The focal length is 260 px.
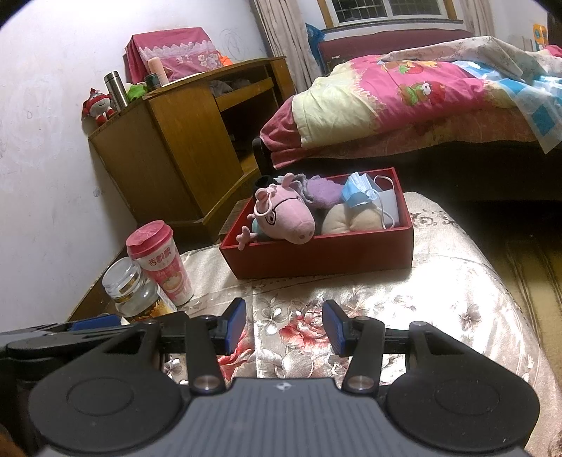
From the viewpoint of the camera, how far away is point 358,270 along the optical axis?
35.6 cm

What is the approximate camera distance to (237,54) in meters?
1.843

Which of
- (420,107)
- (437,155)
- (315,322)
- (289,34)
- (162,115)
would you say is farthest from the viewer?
(289,34)

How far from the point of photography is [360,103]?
0.465 metres

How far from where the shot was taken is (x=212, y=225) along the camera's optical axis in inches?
38.20

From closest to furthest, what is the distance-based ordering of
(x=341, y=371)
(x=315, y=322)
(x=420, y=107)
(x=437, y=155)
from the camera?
1. (x=341, y=371)
2. (x=315, y=322)
3. (x=420, y=107)
4. (x=437, y=155)

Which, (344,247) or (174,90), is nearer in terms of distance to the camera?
(344,247)

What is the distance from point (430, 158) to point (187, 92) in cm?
82.2

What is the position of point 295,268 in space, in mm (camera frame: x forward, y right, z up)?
(381, 18, -35)

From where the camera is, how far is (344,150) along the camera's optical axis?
1.775ft

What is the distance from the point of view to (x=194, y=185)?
878mm

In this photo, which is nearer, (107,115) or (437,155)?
(437,155)

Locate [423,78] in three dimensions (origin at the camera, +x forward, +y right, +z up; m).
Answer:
(0.413, 0.294, 0.351)

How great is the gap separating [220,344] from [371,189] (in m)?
0.303

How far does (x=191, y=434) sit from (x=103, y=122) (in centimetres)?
121.4

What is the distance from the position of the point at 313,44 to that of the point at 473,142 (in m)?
2.513

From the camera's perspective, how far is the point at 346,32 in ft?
6.542

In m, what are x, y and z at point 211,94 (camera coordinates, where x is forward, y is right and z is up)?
(0.909, -0.291, 0.609)

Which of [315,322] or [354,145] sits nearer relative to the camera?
[315,322]

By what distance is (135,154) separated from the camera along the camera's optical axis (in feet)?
2.683

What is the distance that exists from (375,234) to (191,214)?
77.9 centimetres

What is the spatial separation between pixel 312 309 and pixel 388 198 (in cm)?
19.8

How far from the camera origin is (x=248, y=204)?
48.7 cm
